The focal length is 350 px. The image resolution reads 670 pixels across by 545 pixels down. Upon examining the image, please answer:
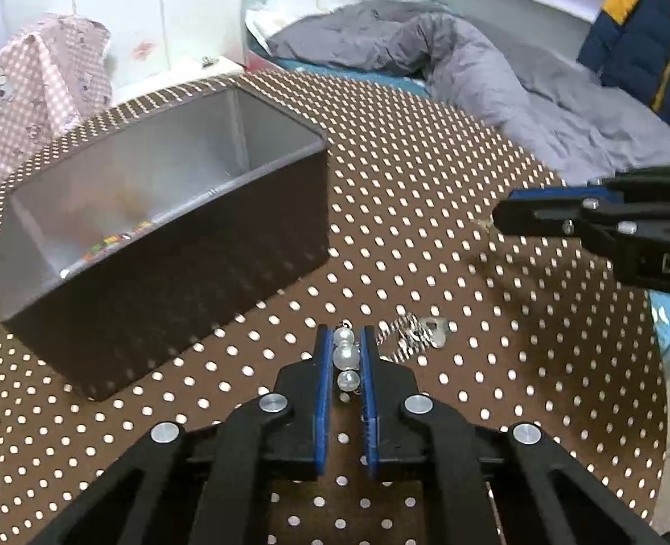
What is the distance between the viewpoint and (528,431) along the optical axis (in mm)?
66

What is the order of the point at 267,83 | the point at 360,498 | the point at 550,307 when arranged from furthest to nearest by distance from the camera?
the point at 267,83
the point at 550,307
the point at 360,498

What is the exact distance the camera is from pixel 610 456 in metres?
0.10

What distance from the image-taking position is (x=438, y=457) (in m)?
0.06

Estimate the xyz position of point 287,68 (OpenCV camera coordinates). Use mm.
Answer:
(-184, -763, 1156)

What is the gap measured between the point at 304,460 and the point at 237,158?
7.27 inches

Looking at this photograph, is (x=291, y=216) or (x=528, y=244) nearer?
(x=291, y=216)

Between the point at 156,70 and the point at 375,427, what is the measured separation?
1.71 m

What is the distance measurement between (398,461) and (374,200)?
167 millimetres

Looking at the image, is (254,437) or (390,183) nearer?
(254,437)

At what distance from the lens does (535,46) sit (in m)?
0.95

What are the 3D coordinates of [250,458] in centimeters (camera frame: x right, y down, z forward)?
(-1.8, 3.9, 6.4)

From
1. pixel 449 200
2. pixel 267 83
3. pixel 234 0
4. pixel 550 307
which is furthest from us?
pixel 234 0

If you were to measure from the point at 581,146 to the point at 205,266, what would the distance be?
880 millimetres

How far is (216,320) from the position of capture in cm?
14.7

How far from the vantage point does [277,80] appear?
1.098ft

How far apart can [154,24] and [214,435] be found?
5.496ft

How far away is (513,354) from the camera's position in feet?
0.47

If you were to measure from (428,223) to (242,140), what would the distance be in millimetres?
121

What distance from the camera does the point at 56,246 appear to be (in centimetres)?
15.1

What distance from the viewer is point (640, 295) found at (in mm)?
161

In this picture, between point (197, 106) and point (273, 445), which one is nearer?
point (273, 445)

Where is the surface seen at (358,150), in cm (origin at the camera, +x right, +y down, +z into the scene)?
(1.7, -8.9, 24.5)
